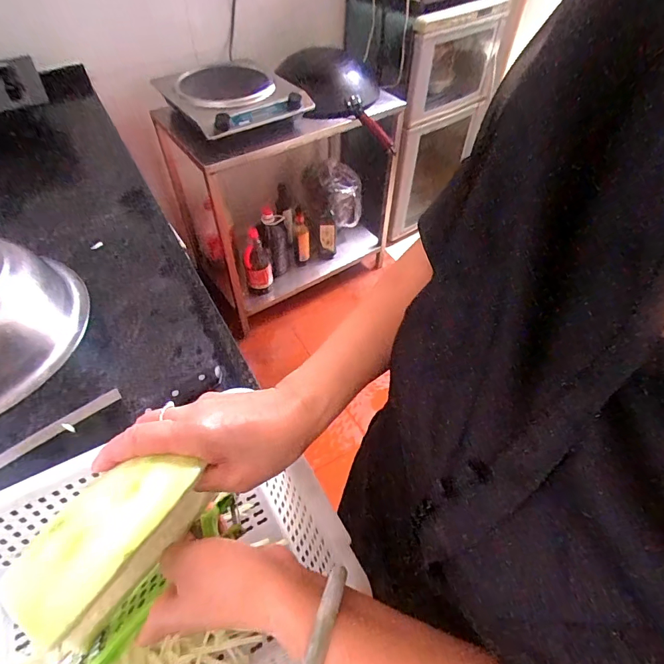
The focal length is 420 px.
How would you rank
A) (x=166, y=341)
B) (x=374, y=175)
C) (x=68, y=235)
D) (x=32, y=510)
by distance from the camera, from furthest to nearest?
1. (x=374, y=175)
2. (x=68, y=235)
3. (x=166, y=341)
4. (x=32, y=510)

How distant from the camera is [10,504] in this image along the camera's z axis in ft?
1.161

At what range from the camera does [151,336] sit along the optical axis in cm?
64.1

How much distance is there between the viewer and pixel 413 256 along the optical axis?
1.208 ft

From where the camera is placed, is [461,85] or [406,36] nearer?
[406,36]

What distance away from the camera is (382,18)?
155.9 cm

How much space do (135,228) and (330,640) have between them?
82.0 cm

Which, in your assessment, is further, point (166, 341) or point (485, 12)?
point (485, 12)

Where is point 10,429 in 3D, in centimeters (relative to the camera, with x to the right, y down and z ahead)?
(-40.4, 12.3, 53.3)

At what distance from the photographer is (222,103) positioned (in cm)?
121.6

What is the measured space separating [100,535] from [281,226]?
1424mm

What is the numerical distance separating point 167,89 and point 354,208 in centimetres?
80.1

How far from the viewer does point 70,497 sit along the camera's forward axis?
376 millimetres

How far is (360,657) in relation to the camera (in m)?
0.231

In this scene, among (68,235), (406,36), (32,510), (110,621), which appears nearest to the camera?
(110,621)

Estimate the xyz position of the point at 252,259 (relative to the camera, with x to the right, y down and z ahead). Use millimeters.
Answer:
(-296, -271, 1581)

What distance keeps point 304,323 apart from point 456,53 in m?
1.272

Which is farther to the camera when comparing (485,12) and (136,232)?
(485,12)

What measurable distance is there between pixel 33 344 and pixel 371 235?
1.507 metres

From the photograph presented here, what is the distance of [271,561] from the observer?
0.269 meters

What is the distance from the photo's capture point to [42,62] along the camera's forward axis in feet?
6.292

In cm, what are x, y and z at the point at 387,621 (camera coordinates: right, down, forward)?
(3.3, 17.3, 25.4)

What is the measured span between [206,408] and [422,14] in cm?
172.0
